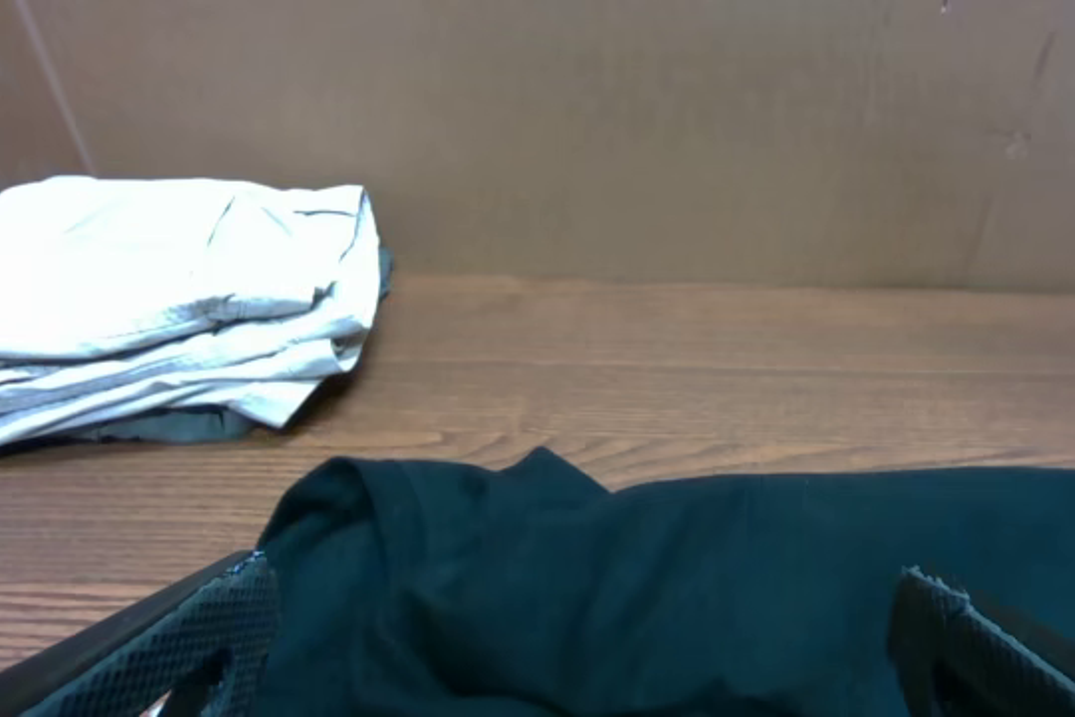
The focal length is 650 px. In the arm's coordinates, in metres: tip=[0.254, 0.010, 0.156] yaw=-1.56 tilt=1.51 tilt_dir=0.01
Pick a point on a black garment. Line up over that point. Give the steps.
Black garment: at (705, 586)
Spot straight below the gripper: below the picture
Error right in the picture ≈ 0.054 m
Error up in the picture ≈ 0.114 m
Picture right, in the arm's axes = (cos(yaw), sin(yaw)) = (cos(-1.56), sin(-1.56)) = (0.011, -1.000)
Picture up, in the arm's axes = (-sin(yaw), cos(yaw)) = (1.000, 0.011)
Move = error right × picture right + error up × picture up = 0.054 × (0.011, -1.000) + 0.114 × (1.000, 0.011) = (0.115, -0.053) m
Target = tip + move = (0.254, 0.010) + (0.115, -0.053) = (0.369, -0.043) m
Distance to move = √(0.115² + (-0.053)²) = 0.127 m
Lined up before moving (within 0.02 m)? 0.127 ≥ 0.02, so no
